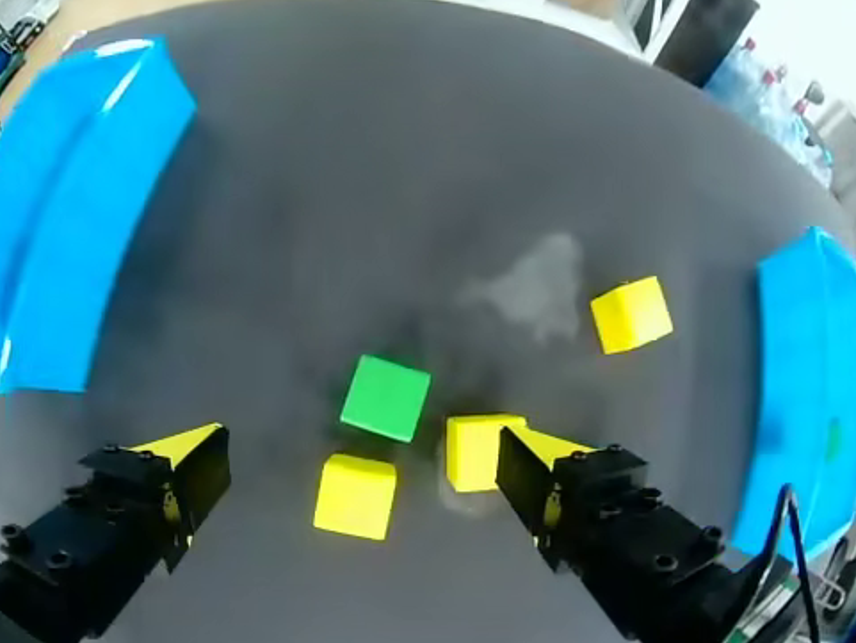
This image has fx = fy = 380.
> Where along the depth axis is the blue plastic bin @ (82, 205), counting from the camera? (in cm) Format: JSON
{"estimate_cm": 15.0}
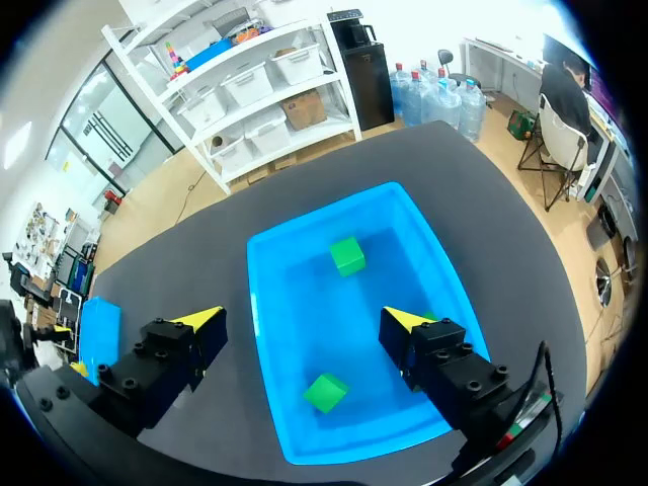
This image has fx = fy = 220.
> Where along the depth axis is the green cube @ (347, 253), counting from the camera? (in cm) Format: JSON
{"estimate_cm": 21.7}
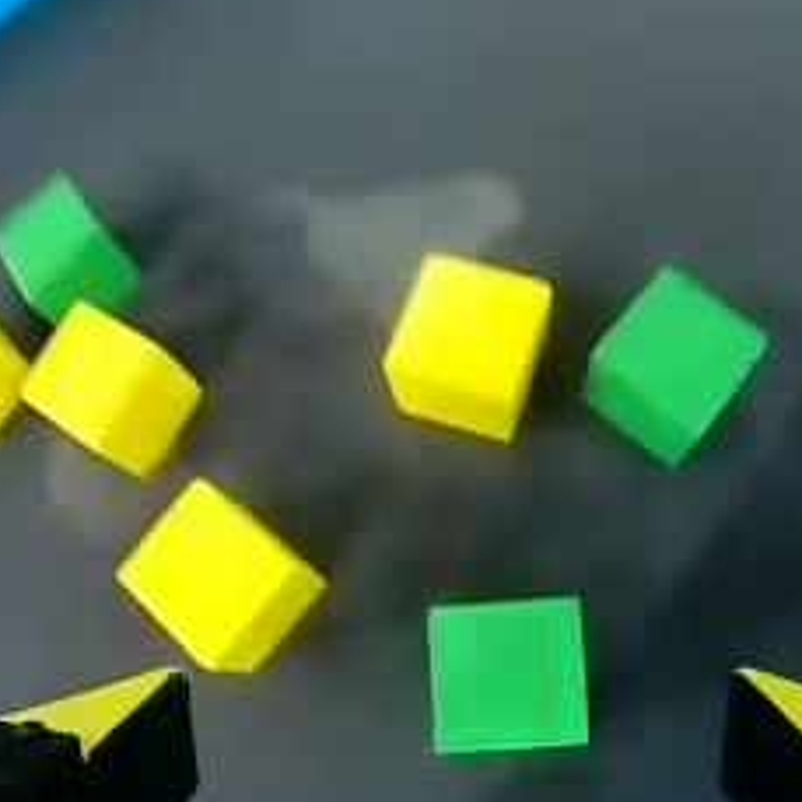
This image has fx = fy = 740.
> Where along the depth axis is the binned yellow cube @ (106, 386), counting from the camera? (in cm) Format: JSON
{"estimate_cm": 16.0}
